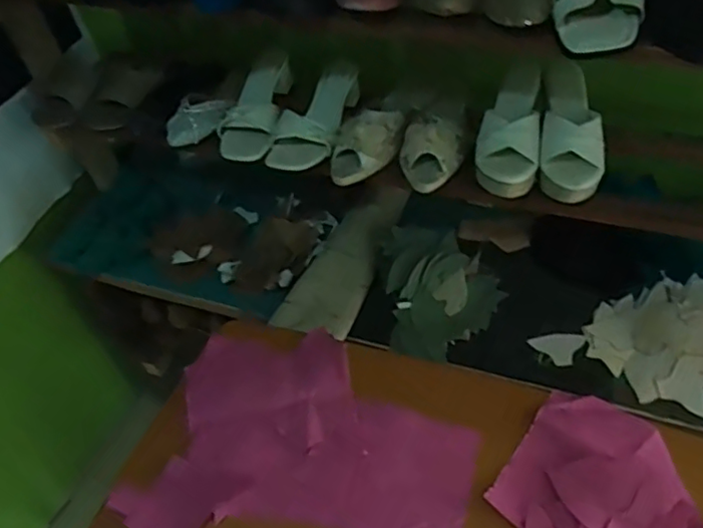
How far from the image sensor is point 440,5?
26.81 inches

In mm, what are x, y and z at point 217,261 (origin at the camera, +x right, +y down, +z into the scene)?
(-251, -5, 1183)

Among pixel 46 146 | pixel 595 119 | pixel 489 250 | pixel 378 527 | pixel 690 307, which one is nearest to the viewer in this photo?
pixel 378 527

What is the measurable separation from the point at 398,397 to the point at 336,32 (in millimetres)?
594

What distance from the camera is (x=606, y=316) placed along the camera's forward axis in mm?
980

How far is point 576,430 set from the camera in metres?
0.77

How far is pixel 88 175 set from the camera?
1.29 m

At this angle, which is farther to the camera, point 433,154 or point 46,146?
point 46,146

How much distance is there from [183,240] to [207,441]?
0.51 metres

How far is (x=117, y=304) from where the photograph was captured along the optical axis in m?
1.28

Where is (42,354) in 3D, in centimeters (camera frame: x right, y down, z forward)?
(-57.3, 16.8, 117.6)

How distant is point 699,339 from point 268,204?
0.76 metres

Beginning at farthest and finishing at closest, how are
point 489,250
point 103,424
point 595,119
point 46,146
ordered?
point 103,424 > point 46,146 > point 489,250 > point 595,119

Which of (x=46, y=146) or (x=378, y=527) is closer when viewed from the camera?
(x=378, y=527)

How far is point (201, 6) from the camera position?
0.73 m

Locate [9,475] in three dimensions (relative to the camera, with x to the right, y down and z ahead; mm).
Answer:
(-692, 427, 1284)

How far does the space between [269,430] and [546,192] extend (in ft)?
1.54

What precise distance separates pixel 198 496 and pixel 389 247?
478mm

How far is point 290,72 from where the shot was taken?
1040 millimetres

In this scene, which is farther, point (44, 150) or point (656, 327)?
point (44, 150)

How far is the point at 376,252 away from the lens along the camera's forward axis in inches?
42.31

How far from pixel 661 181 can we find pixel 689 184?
0.147 feet

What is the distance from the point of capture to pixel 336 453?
0.77 m
